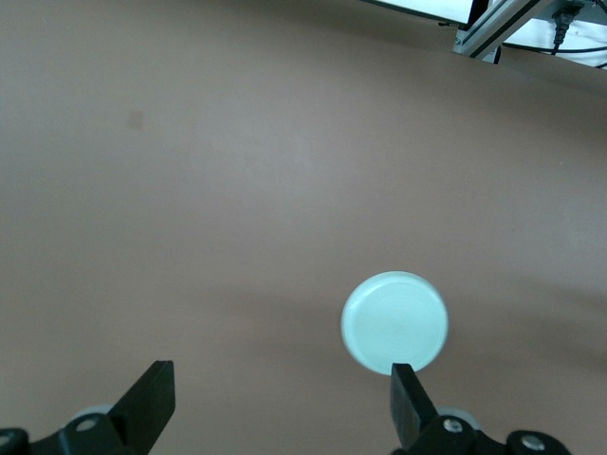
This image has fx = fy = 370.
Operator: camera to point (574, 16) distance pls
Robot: About 60.1 centimeters
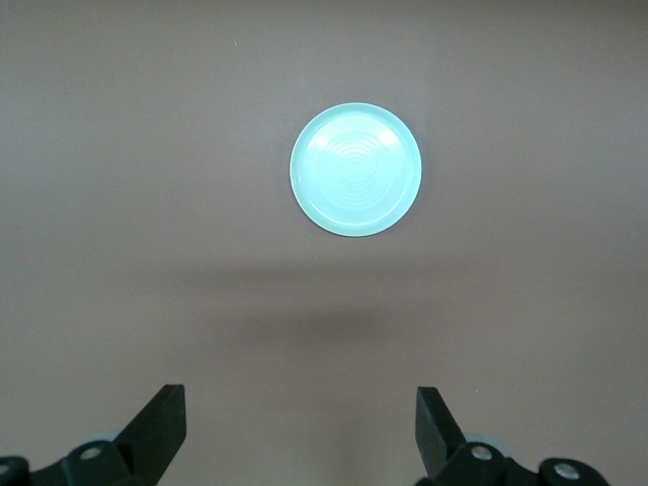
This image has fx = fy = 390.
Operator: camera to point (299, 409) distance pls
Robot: About 62.1 centimeters
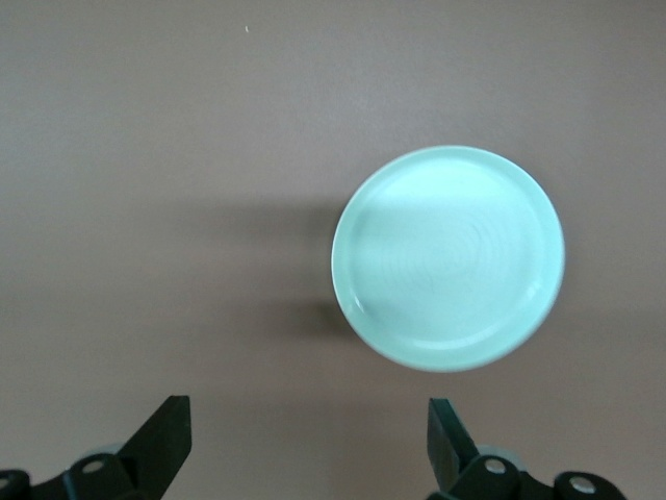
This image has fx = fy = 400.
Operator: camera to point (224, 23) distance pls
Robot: About 30.7 centimeters
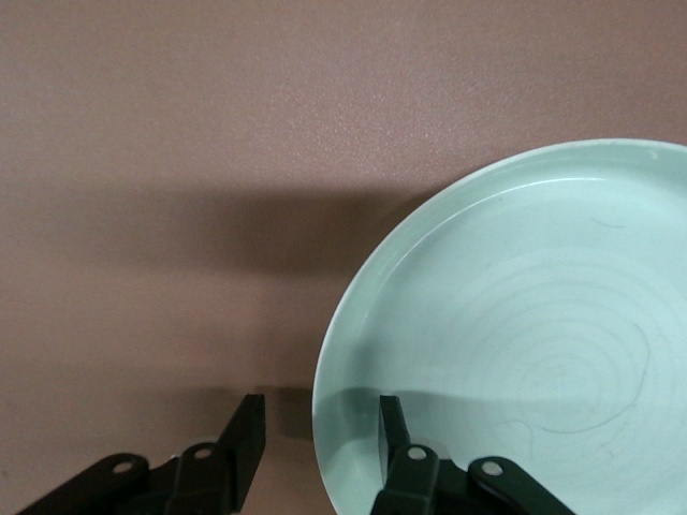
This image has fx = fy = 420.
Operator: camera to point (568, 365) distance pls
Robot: About 15.4 centimeters
